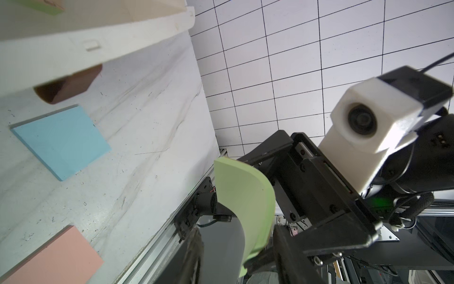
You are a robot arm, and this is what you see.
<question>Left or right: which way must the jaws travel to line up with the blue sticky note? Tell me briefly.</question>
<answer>From what I can see, left.</answer>
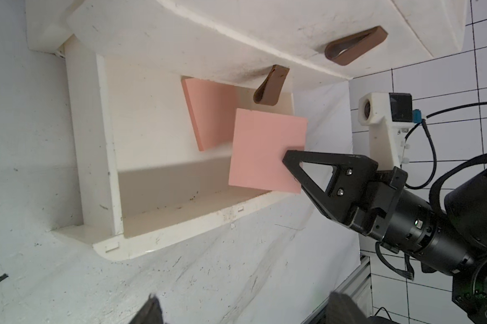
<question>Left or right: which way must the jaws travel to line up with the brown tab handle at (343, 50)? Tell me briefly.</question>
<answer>From what I can see, right.</answer>
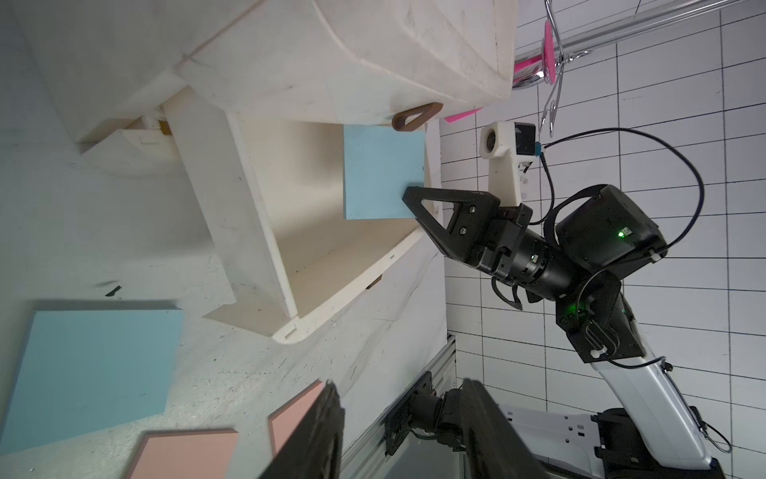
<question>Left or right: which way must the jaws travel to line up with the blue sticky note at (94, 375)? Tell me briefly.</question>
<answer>From what I can see, left.</answer>
